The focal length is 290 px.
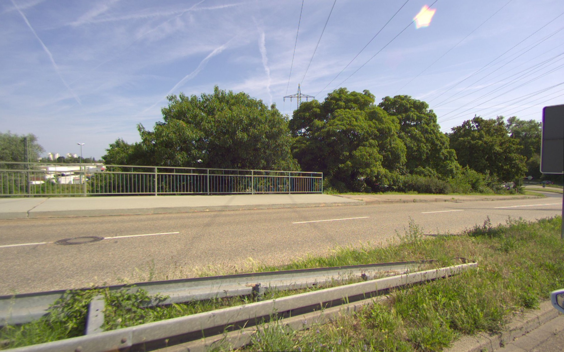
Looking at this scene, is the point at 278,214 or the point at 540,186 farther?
the point at 540,186

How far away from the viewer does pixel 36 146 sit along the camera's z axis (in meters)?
61.8

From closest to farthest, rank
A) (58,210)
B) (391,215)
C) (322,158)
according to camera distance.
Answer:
1. (58,210)
2. (391,215)
3. (322,158)

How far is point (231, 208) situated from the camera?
10926 millimetres

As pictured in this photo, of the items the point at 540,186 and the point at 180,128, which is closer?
the point at 180,128

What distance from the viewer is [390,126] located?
84.5 ft

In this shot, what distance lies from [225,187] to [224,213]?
671 centimetres

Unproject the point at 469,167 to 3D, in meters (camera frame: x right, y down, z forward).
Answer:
(24.69, -1.43, 38.51)

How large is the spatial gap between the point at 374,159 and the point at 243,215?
16.2 meters

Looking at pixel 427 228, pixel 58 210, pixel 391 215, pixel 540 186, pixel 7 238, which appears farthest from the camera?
pixel 540 186

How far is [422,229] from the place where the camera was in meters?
7.90

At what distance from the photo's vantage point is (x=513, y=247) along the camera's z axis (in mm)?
5109

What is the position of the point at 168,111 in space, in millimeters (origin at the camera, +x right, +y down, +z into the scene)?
(-5684, -3157, 14178)

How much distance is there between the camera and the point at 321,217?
10249 millimetres

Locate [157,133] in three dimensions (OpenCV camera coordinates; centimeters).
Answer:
(-556, -186, 1267)

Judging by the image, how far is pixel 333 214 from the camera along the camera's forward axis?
11.1 metres

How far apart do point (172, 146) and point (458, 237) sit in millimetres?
12002

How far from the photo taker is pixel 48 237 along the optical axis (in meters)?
6.29

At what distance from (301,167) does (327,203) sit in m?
16.1

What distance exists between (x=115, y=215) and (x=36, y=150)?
71.3 m

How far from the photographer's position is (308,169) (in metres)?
28.3

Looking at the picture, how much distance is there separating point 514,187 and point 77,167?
6517cm
